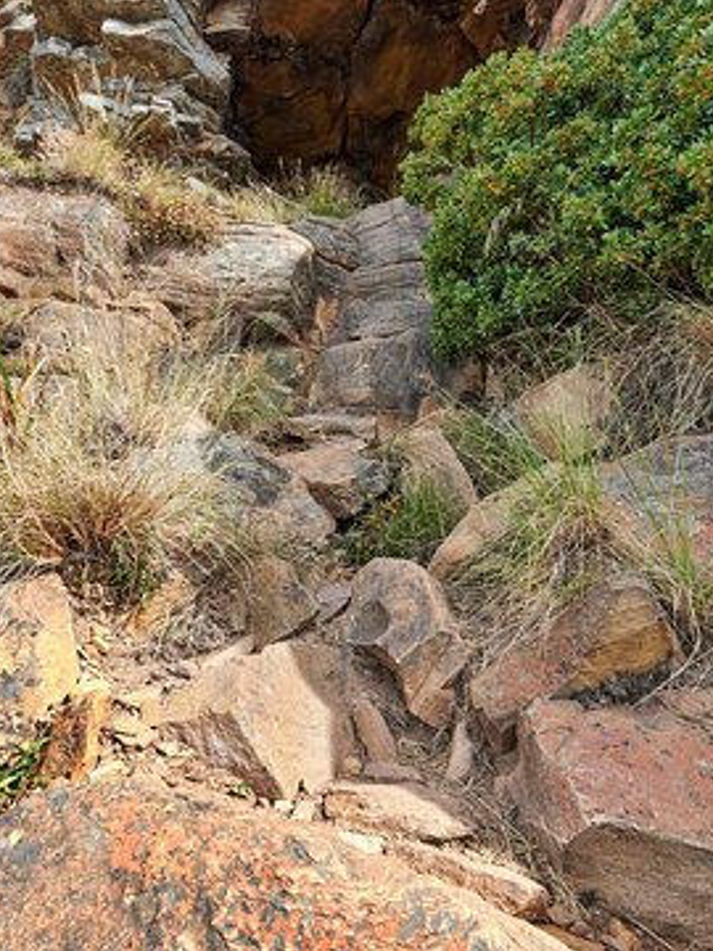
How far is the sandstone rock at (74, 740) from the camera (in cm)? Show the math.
Endpoints: (91, 683), (68, 781)
Actual size ≈ 28.9 cm
Size in the image = sqrt((91 - 68)^2 + (781 - 683)^2) = 101 px
Focal length ≈ 680 px
Distance from the camera = focal length * actual size / size in the image = 680 * 28.9 / 101 = 194.6 cm
